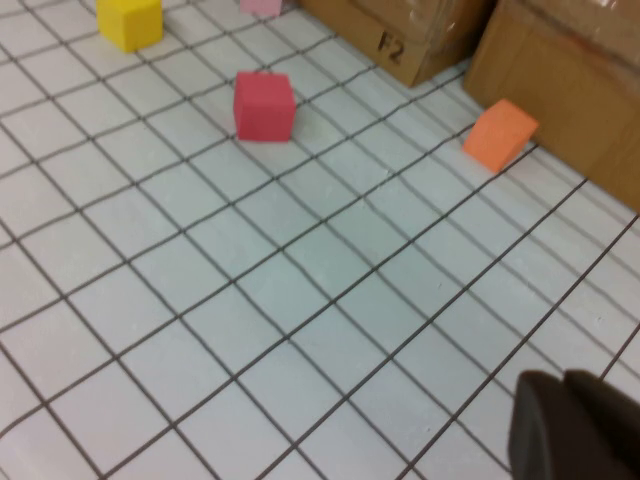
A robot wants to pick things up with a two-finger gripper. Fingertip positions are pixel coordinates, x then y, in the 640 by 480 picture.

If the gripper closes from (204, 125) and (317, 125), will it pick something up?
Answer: Yes

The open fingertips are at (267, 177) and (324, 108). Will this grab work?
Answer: No

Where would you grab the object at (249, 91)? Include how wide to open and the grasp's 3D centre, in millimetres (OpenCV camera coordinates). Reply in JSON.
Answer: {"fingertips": [[218, 117], [300, 119]], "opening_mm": 59, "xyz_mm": [-41, -97, 433]}

